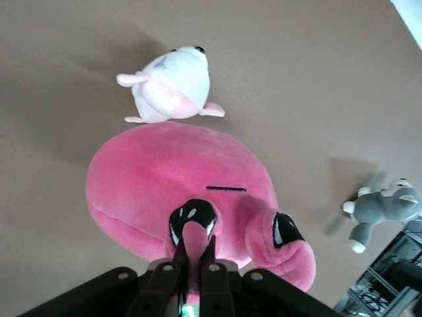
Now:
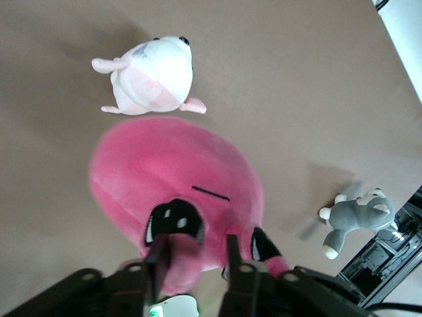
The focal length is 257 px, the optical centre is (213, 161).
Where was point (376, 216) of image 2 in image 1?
[403, 207]
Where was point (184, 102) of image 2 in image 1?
[203, 107]
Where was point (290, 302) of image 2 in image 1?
on the gripper
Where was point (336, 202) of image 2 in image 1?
[360, 195]
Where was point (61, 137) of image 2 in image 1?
[90, 149]
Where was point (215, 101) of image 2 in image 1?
[232, 103]
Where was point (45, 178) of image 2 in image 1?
[77, 188]
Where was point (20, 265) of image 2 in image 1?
[60, 270]
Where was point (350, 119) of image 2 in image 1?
[368, 111]
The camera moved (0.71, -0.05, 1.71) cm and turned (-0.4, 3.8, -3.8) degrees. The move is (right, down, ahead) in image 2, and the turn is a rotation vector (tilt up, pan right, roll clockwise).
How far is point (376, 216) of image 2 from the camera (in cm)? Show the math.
Same point in image 1: (403, 207)
Lens distortion: small
Without the rotation = (403, 207) rotated by (0.4, -3.8, 3.8) degrees = (374, 215)
Disparity in x = 374 - 376 = -2 px, too small to triangulate
Estimated depth ≈ 75.1 cm
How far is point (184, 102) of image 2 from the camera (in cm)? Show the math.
Same point in image 1: (203, 107)
Lens distortion: small
Without the rotation = (203, 107) rotated by (0.4, -3.8, 3.8) degrees = (190, 104)
Disparity in x = 190 - 184 = 6 px, too small to triangulate
Estimated depth ≈ 38.1 cm
